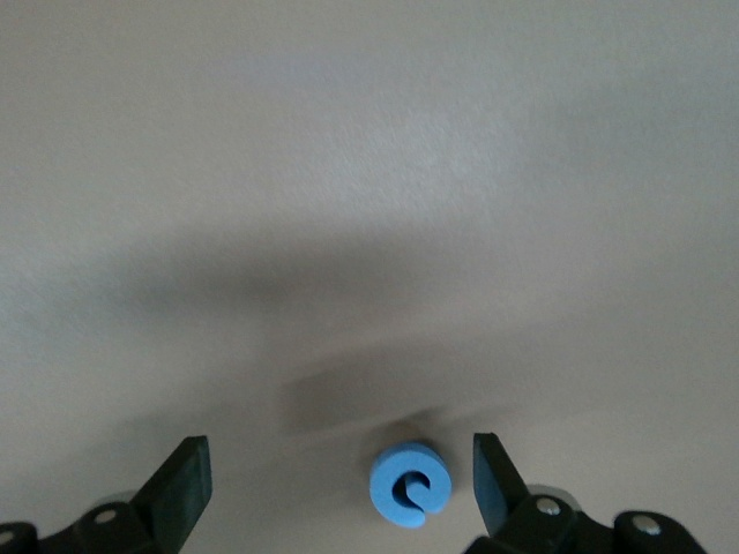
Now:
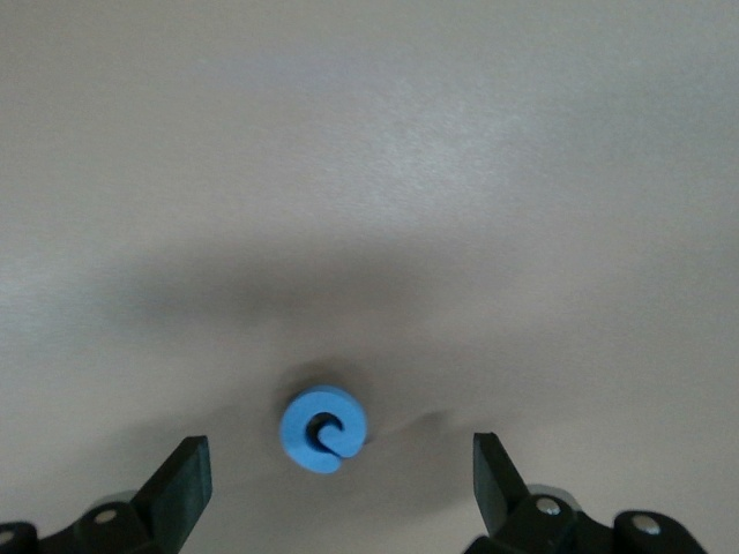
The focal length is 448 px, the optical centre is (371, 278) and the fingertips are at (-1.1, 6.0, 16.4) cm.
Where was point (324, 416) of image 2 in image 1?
[411, 473]
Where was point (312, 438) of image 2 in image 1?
[400, 494]
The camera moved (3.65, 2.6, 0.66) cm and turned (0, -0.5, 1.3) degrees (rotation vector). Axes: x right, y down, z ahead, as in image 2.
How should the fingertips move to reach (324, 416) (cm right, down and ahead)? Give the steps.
Same point in image 1: (411, 473)
Lens distortion: small
With the camera's turn undone = (411, 473) rotated by (0, 0.5, -1.3) degrees = (419, 472)
Disparity in x = 419 - 324 = 95 px
Pixels from centre = 419 - 371 = 48 px
Depth = (focal length × move right - pixels from centre × move ahead) / disparity = (448 × 3.65 - 48 × 0.66) / 95 = (1635.2 - 31.68) / 95 = 1603.52 / 95 = 16.9 cm
Right of the camera = (x - centre x) × depth / focal length = (324 - 371) × 16.9 / 448 = -1.8 cm
Down from the camera = (y - centre y) × depth / focal length = (416 - 278) × 16.9 / 448 = 5.2 cm
From the fingertips = (right, down, depth) - fingertips = (-1.8, 5.2, 16.9) - (-1.1, 6.0, 16.4) = (-0.7, -0.8, 0.5) cm
Between the fingers? maybe
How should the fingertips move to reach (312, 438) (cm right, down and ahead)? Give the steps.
Same point in image 1: (400, 494)
Lens distortion: small
With the camera's turn undone = (400, 494) rotated by (0, 0.5, -1.3) degrees = (409, 493)
Disparity in x = 409 - 312 = 97 px
Pixels from centre = 409 - 371 = 38 px
Depth = (focal length × move right - pixels from centre × move ahead) / disparity = (448 × 3.65 - 38 × 0.66) / 97 = (1635.2 - 25.08) / 97 = 1610.12 / 97 = 16.6 cm
Right of the camera = (x - centre x) × depth / focal length = (312 - 371) × 16.6 / 448 = -2.2 cm
Down from the camera = (y - centre y) × depth / focal length = (438 - 278) × 16.6 / 448 = 5.9 cm
From the fingertips = (right, down, depth) - fingertips = (-2.2, 5.9, 16.6) - (-1.1, 6.0, 16.4) = (-1.1, -0.1, 0.2) cm
Between the fingers? yes
